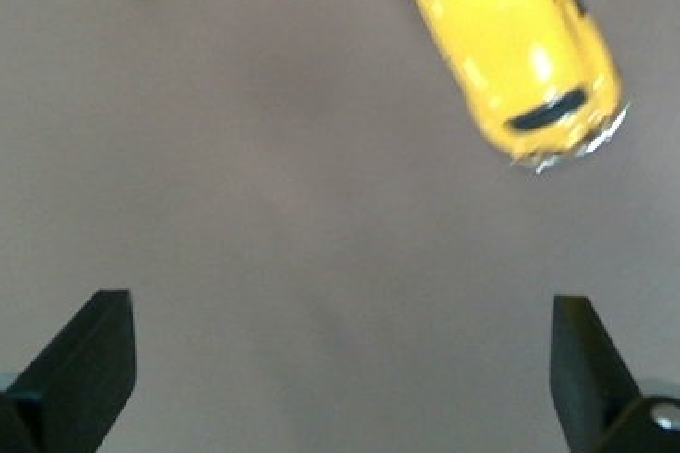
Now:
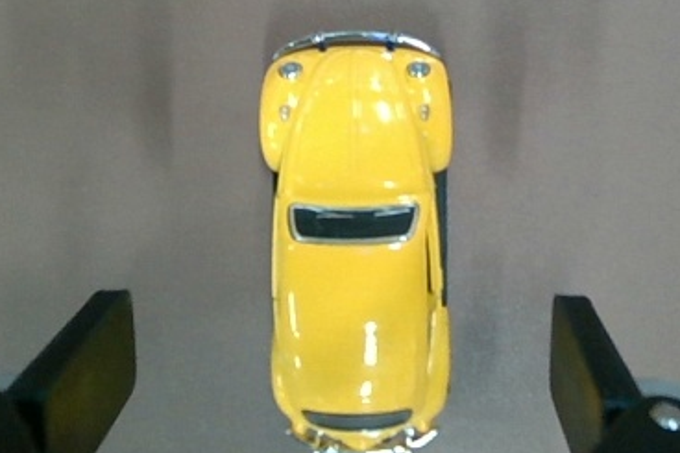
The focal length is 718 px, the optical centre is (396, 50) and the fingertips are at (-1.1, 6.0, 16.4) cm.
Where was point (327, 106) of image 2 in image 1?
out of view
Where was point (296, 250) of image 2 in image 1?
[441, 6]
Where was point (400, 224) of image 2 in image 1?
out of view
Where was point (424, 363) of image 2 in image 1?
[577, 45]
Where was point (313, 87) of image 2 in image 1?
out of view
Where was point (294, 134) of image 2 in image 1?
out of view
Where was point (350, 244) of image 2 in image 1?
out of view
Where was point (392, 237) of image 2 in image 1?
out of view
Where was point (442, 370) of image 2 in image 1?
[602, 57]
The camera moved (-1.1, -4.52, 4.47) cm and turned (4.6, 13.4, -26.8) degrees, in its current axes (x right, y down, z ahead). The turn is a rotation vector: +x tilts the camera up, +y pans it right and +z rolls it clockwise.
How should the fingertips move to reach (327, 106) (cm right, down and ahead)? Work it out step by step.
Same point in image 1: out of view, so can't triangulate
Depth by eye: about 16.6 cm
Right of the camera = (x - centre x) * depth / focal length = (327 - 396) * 16.6 / 718 = -1.6 cm
Down from the camera = (y - centre y) * depth / focal length = (106 - 50) * 16.6 / 718 = 1.3 cm
Offset = (right, down, depth) - fingertips = (-1.6, 1.3, 16.6) - (-1.1, 6.0, 16.4) = (-0.5, -4.7, 0.2) cm
Between the fingers? no
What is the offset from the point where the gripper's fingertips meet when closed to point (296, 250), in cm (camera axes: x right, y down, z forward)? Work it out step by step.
Same point in image 1: (441, 6)
Lens distortion: small
With the camera's turn undone = (441, 6) rotated by (-4.6, -13.4, 26.8) degrees = (280, 48)
Parallax in y = 48 - 250 = -202 px
Pixels from centre = 48 - 50 = -2 px
Depth = (focal length * move down - pixels from centre * move ahead) / parallax = (718 * (-4.52) - (-2) * 4.47) / (-202) = (-3245.36 - (-8.94)) / (-202) = -3236.42 / (-202) = 16.0 cm
Right of the camera = (x - centre x) * depth / focal length = (296 - 396) * 16.0 / 718 = -2.2 cm
Down from the camera = (y - centre y) * depth / focal length = (250 - 50) * 16.0 / 718 = 4.5 cm
Offset = (right, down, depth) - fingertips = (-2.2, 4.5, 16.0) - (-1.1, 6.0, 16.4) = (-1.1, -1.5, -0.4) cm
Between the fingers? maybe
